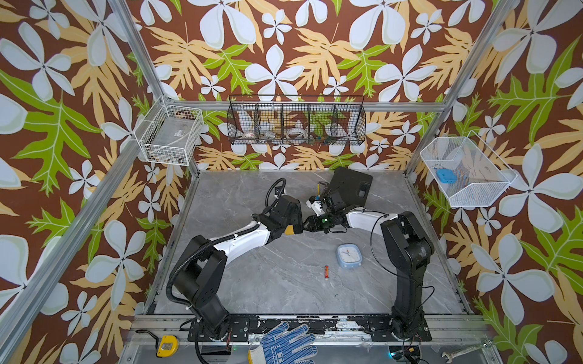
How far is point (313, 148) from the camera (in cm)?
115.1
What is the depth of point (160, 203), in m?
0.944
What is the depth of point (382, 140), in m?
1.112
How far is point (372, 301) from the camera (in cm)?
82.0
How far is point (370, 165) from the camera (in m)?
1.246
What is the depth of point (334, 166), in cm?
125.0
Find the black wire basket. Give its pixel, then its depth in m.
(257, 120), 0.984 m
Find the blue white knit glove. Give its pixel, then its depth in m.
(284, 344), 0.726 m
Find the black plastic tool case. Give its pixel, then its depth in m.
(348, 187), 1.085 m
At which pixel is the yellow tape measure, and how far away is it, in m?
(168, 345), 0.709 m
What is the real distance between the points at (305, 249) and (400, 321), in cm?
41.6
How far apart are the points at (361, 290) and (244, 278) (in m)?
0.451
